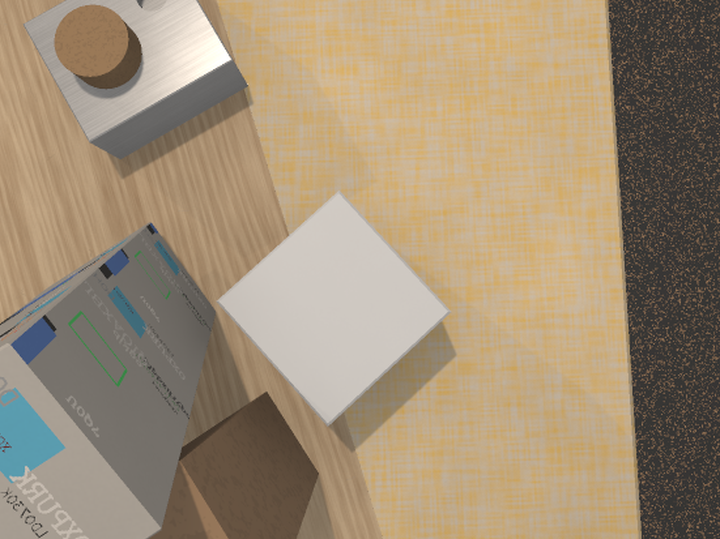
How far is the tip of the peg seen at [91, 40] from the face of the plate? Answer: 1.4 cm
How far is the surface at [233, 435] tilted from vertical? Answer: 0°
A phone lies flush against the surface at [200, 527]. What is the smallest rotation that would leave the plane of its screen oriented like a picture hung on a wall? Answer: 90°
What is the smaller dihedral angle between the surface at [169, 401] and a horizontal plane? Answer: 90°
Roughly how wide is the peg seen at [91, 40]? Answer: 2.7 cm
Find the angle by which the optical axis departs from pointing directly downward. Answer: 3°
